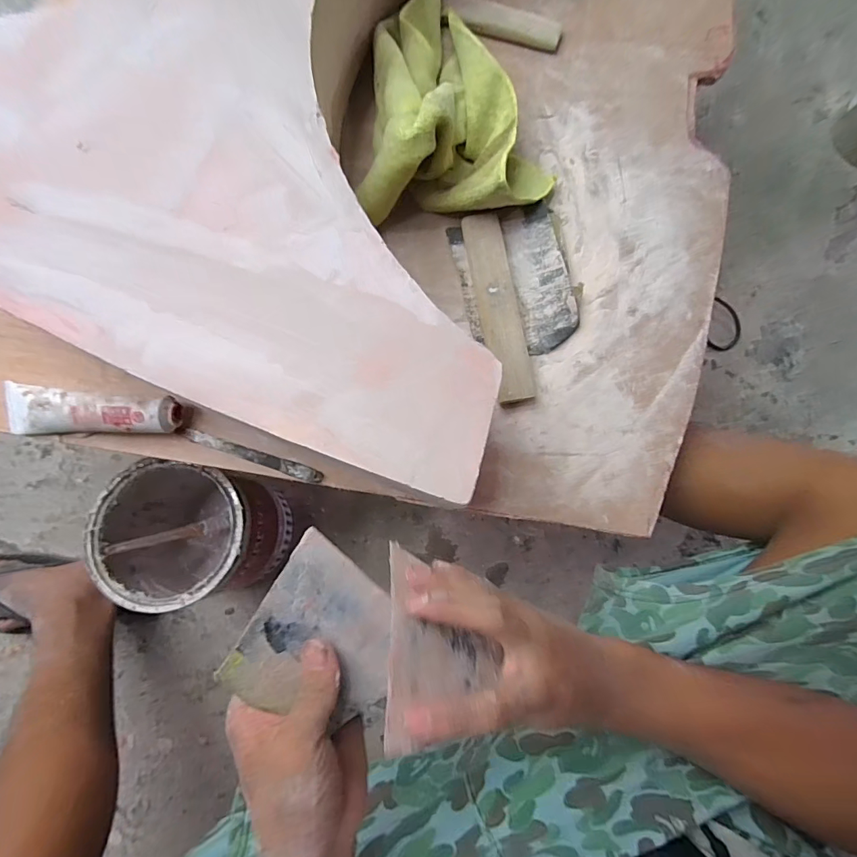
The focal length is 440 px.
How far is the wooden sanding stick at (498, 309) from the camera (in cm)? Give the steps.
Endpoints: (475, 214), (518, 403)
Physical span ≈ 19.8 cm
Span in the image = √((518 - 475)² + (403 - 214)²) = 194 px
Distance = focal length · physical span / span in the image = 440 · 19.8 / 194 = 44.9 cm
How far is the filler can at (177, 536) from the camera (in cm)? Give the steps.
Endpoints: (85, 533), (296, 533)
Physical span ≈ 27.2 cm
Span in the image = 296 - 85 = 211 px
Distance = focal length · physical span / span in the image = 440 · 27.2 / 211 = 56.7 cm
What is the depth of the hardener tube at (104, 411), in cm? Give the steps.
Endpoints: (6, 407), (182, 424)
Physical span ≈ 16.6 cm
Span in the image = √((182 - 6)² + (424 - 407)²) = 177 px
Distance = focal length · physical span / span in the image = 440 · 16.6 / 177 = 41.3 cm
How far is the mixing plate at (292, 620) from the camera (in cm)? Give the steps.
Endpoints: (345, 554), (249, 705)
Physical span ≈ 10.9 cm
Span in the image = √((345 - 249)² + (705 - 554)²) = 179 px
Distance = focal length · physical span / span in the image = 440 · 10.9 / 179 = 26.8 cm
